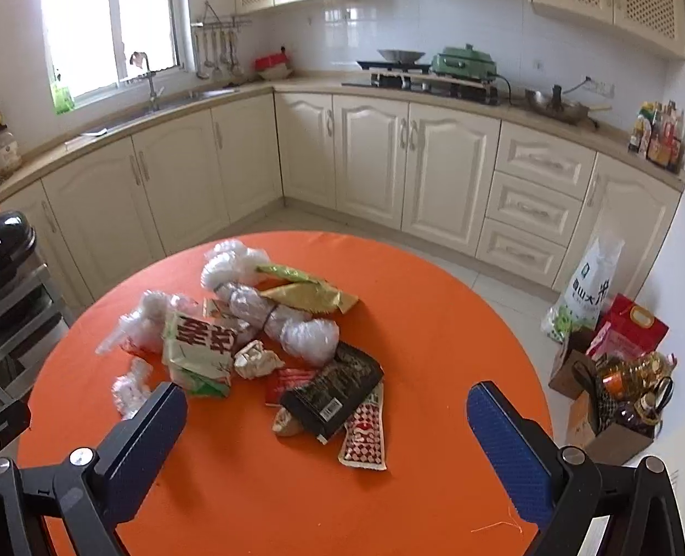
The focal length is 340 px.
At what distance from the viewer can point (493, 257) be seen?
1393 millimetres

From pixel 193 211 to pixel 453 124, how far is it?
1.215 m

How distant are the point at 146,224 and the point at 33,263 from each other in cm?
82.3

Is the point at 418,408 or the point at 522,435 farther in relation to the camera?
the point at 418,408

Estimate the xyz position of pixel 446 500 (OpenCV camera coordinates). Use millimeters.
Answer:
(77, 160, 198)

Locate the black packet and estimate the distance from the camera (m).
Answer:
[332,397], 0.257 m

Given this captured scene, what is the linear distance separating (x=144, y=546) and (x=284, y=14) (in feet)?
8.480

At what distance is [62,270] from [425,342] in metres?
1.371

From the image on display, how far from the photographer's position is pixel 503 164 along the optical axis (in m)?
1.151

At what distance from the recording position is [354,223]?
176.3cm

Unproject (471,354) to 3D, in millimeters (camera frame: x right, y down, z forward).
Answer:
(126, 74, 306)

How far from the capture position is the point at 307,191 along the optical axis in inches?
72.24

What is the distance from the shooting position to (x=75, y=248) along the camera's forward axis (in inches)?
40.54

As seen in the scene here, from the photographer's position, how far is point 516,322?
4.069ft

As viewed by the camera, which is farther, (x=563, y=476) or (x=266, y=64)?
(x=266, y=64)

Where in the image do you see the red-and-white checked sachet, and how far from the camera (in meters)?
(365,430), 0.242 meters

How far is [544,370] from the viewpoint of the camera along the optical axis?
1.053 meters

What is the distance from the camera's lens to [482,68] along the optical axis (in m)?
1.090

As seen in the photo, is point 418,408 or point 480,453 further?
point 418,408
